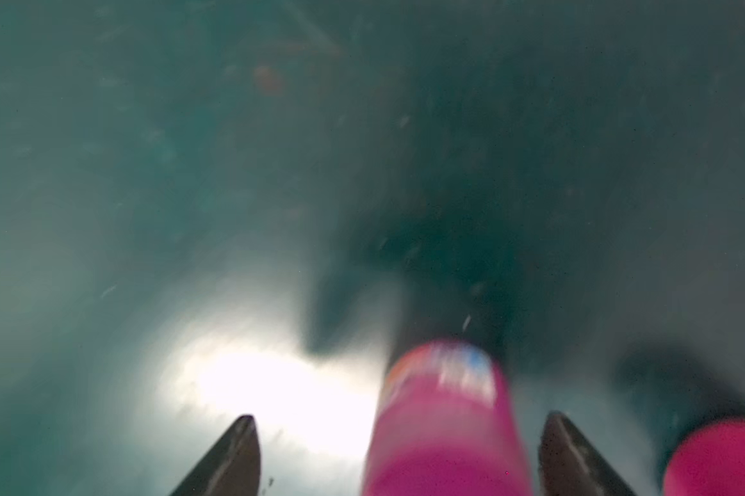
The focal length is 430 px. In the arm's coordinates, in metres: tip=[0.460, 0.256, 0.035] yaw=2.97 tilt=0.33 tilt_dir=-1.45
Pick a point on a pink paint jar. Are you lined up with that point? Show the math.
Pink paint jar: pixel (445, 458)
Where the gripper would land: (394, 441)
Error right in the picture ≈ 0.010 m
Error up in the picture ≈ 0.010 m (measured in the arm's xy plane; from this camera angle, the point appears below the landing spot)
Picture right, in the arm's axes = (cos(yaw), sin(yaw)) = (cos(2.97), sin(2.97)) = (-0.985, 0.171)
Picture up, in the arm's axes = (-sin(yaw), cos(yaw)) = (-0.171, -0.985)
Move = error right * picture right + error up * picture up = 0.010 * (-0.985, 0.171) + 0.010 * (-0.171, -0.985) = (-0.012, -0.008) m
Goal = tip + move = (0.460, 0.256) + (-0.012, -0.008) = (0.448, 0.248) m
Distance to move = sqrt((-0.012)^2 + (-0.008)^2) = 0.014 m
Lined up (within 0.02 m)? 0.014 < 0.02, so yes
